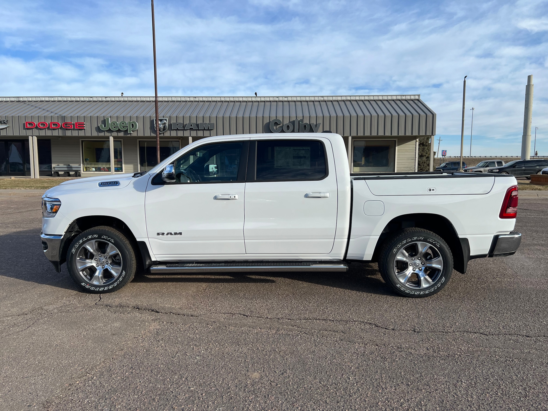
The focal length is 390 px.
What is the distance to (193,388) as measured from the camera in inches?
105

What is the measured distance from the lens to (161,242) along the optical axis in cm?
452

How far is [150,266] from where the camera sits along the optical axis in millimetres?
4637

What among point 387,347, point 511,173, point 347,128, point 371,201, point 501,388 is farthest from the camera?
point 511,173

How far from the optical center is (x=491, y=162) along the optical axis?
32.7 metres

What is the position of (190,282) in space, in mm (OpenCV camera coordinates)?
(-1093, 1000, 5039)

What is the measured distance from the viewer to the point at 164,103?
26359 mm

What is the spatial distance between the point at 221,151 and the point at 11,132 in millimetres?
25736

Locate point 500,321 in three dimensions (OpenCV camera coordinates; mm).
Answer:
(2214, 1135, 3770)

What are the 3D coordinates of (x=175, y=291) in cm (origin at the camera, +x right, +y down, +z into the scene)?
(-119, 104, 467)

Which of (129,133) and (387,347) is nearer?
(387,347)

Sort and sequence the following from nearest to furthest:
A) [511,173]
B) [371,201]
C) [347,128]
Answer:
[371,201], [347,128], [511,173]

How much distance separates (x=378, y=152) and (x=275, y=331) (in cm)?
2309

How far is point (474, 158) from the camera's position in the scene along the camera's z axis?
79.1 meters

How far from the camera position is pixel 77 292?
183 inches

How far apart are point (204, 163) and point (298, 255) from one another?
61.3 inches

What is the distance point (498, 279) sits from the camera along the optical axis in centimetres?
514

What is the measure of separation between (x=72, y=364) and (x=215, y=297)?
5.64 feet

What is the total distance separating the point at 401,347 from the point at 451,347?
0.42 metres

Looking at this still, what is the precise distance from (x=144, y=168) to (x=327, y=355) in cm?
2611

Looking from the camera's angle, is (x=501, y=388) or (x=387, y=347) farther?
(x=387, y=347)

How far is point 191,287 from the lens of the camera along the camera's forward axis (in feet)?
15.8

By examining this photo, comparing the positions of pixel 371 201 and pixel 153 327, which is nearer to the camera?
pixel 153 327
